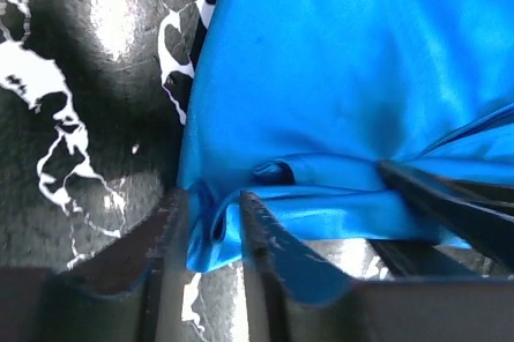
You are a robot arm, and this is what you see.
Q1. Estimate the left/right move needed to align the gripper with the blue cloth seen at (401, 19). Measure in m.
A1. 0.071 to the right

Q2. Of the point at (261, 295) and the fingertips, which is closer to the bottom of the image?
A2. the point at (261, 295)

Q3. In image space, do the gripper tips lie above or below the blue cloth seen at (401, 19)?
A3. below

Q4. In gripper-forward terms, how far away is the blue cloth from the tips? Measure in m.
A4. 0.068

